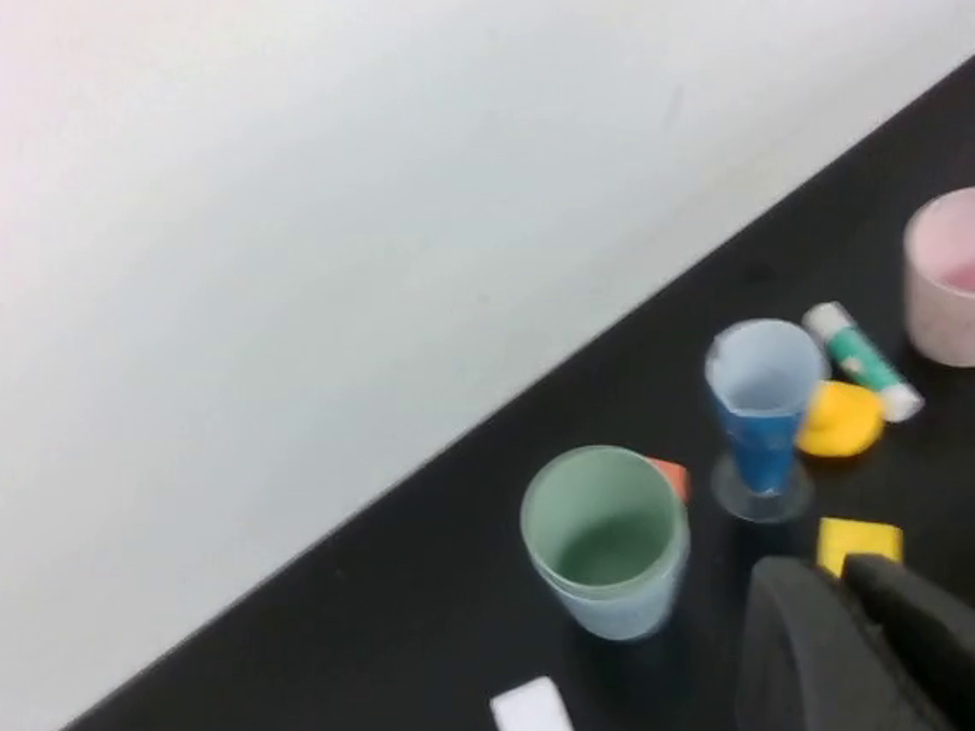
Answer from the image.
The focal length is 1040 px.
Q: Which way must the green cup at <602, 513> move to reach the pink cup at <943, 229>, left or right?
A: Right
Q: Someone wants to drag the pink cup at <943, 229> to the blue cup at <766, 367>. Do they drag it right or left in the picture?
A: Left
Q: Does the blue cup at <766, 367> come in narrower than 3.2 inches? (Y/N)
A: Y
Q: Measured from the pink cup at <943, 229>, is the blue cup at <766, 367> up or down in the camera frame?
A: Down
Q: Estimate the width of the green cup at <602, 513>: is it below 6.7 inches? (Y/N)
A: Y
